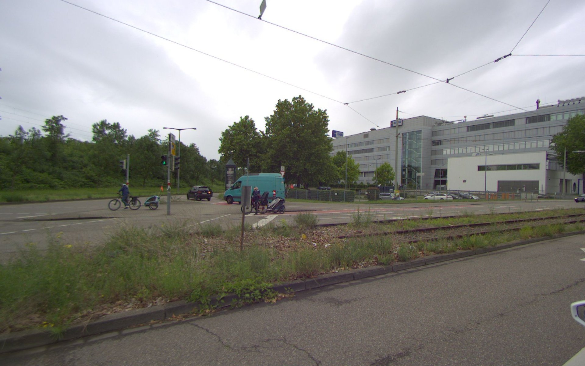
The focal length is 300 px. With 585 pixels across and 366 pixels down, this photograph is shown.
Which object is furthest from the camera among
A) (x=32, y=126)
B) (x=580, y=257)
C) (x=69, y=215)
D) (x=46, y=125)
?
(x=46, y=125)

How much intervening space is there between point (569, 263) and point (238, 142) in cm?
4946

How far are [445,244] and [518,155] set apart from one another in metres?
84.7

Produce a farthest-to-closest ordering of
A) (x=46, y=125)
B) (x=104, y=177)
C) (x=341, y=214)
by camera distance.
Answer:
1. (x=104, y=177)
2. (x=46, y=125)
3. (x=341, y=214)

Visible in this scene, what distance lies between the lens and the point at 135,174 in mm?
71858

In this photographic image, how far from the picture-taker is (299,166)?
1780 inches

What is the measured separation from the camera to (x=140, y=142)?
6297cm

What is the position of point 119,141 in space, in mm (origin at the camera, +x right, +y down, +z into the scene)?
(-36224, -8599, 61890)

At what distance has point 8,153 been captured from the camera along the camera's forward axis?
43.5 m

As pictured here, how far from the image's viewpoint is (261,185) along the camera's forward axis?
2635 centimetres

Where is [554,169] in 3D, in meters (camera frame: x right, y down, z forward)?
(64.38, -3.73, 74.28)

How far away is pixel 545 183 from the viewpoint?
71.1 m

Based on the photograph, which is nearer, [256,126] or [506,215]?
[506,215]

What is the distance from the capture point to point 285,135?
155 feet

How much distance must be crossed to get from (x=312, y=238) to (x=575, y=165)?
276ft

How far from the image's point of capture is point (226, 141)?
4866 centimetres

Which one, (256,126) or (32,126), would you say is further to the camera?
(256,126)

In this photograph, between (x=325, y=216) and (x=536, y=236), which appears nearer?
(x=536, y=236)

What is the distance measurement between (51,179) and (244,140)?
28.5m

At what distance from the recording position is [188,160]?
252 feet

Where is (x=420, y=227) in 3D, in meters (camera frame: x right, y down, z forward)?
(4.88, 1.56, 11.60)

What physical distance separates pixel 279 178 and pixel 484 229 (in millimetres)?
17374

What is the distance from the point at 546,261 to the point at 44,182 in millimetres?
54387
